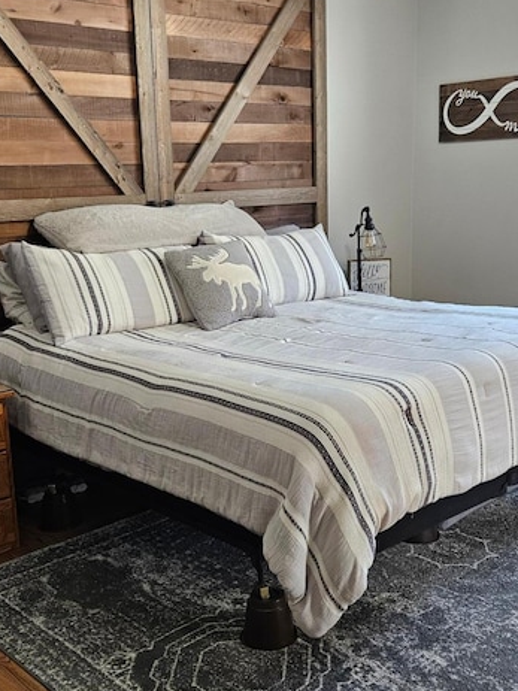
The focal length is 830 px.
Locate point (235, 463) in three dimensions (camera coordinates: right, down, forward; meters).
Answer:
(-0.07, 0.33, 2.28)

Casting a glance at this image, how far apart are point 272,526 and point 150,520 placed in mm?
1249

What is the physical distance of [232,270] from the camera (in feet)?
11.4

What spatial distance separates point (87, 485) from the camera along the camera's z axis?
139 inches

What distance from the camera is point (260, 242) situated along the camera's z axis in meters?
3.85

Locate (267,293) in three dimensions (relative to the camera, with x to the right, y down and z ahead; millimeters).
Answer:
(41, -229, 3644)

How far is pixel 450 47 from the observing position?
5.00 meters

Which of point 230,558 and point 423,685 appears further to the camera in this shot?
point 230,558

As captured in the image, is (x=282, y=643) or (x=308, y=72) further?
(x=308, y=72)

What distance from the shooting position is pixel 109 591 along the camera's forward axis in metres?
2.69

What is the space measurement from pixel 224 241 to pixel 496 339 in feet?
4.57

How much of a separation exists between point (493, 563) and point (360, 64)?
10.5ft

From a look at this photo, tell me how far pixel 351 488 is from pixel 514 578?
2.97 ft

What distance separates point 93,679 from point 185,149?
274 cm

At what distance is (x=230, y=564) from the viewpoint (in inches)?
112

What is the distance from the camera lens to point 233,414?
91.6 inches

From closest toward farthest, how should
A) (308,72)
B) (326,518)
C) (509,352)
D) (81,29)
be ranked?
(326,518) < (509,352) < (81,29) < (308,72)

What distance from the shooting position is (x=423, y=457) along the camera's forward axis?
2367 mm

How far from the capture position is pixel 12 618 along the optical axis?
2543 millimetres

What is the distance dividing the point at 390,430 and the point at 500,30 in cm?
333

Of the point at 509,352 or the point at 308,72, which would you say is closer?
the point at 509,352

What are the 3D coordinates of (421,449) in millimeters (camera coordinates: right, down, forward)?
(469, 301, 2366)

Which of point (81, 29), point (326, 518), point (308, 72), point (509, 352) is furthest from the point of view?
point (308, 72)
